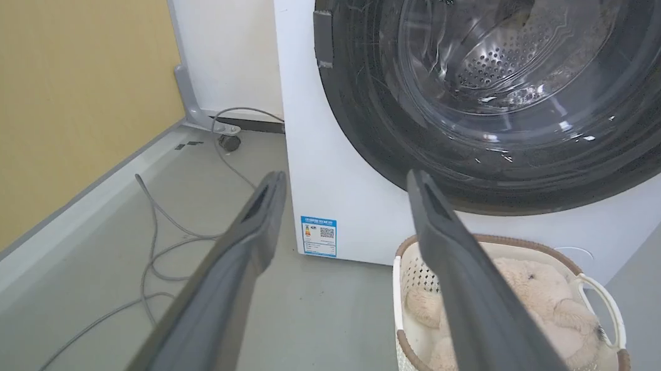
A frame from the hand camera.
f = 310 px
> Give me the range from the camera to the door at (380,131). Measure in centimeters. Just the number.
41
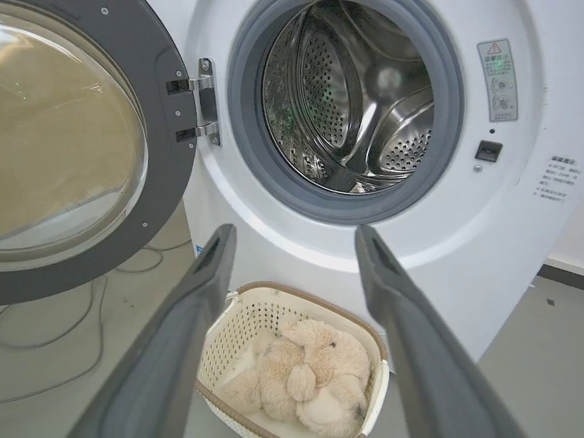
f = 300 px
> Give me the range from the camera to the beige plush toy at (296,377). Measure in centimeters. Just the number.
47
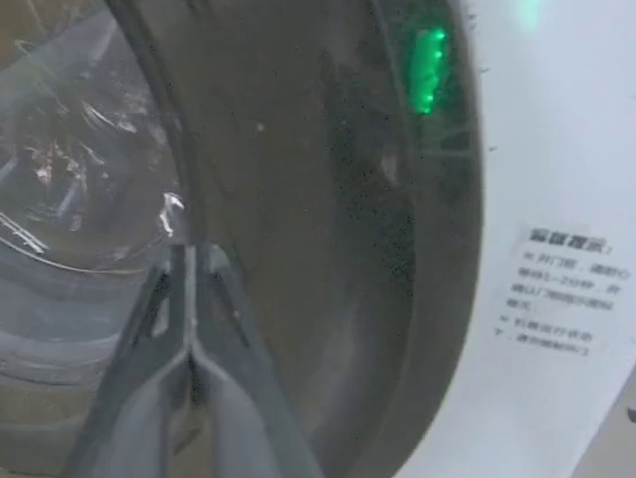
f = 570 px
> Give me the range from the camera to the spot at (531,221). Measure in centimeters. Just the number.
20
